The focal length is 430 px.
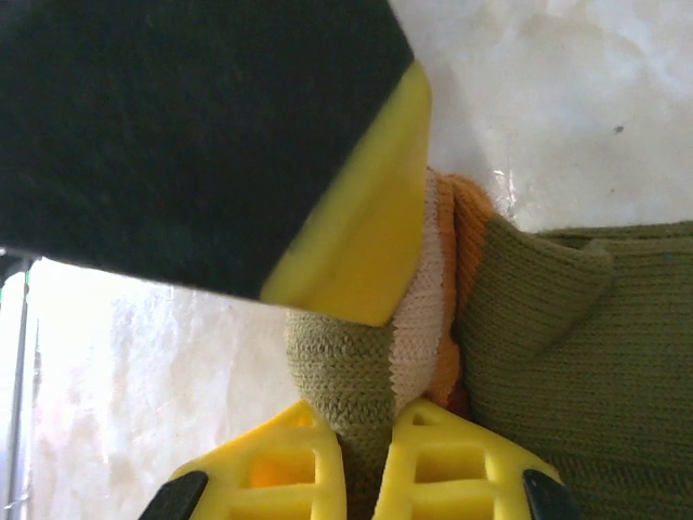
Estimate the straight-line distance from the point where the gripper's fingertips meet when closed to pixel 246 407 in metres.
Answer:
0.057

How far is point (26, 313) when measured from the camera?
23.0 cm

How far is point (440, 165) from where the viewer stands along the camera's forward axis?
12.5 centimetres

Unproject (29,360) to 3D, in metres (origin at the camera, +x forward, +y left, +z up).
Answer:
(0.216, 0.163, -0.049)

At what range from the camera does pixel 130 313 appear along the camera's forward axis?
7.18 inches

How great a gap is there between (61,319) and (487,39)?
0.735 feet

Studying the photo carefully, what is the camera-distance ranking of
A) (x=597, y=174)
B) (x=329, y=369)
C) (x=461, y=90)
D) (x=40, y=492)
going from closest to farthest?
(x=329, y=369), (x=597, y=174), (x=461, y=90), (x=40, y=492)

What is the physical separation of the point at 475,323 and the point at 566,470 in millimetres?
35

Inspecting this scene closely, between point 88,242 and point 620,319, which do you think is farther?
point 620,319

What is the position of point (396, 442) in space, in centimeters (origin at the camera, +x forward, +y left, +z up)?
(7.2, -0.9, -3.0)

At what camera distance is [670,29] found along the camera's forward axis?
0.336 ft

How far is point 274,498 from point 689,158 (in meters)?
0.109

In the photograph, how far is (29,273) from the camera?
0.240 metres

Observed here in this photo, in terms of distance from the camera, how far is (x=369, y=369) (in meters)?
0.075

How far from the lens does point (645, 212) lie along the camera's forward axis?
0.095 m

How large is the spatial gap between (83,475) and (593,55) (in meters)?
0.230

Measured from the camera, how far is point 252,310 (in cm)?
14.7

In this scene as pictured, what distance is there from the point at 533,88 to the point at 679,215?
5.0cm

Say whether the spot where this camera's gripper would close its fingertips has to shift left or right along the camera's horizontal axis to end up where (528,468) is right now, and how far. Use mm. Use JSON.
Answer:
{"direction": "right", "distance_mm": 27}

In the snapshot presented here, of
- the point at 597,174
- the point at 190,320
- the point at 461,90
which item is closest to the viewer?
the point at 597,174

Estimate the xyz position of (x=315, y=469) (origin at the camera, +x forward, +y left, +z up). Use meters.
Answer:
(0.066, 0.005, -0.032)

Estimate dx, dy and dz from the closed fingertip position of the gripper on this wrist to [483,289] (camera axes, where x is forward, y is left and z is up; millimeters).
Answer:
(1, -30, 30)

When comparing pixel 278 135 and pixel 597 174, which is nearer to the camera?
pixel 278 135

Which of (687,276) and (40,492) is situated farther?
(40,492)

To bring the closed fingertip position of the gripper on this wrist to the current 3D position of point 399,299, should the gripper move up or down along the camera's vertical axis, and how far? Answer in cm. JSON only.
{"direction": "up", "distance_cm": 2.9}

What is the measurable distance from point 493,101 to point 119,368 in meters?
0.174

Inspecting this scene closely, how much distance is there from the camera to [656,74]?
3.99 inches
